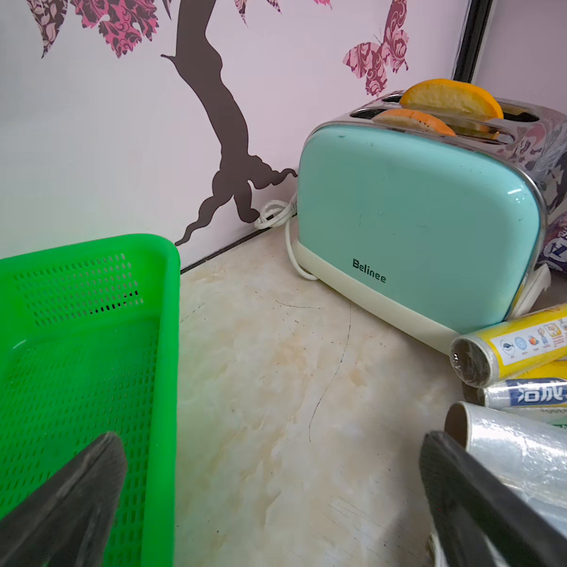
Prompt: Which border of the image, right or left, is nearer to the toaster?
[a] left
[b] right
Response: [b] right

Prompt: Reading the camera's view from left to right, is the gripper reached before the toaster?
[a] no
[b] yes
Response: [b] yes

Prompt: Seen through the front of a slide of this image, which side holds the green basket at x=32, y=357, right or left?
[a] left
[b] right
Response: [a] left

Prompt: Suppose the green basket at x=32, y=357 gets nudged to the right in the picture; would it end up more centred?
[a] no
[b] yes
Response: [b] yes

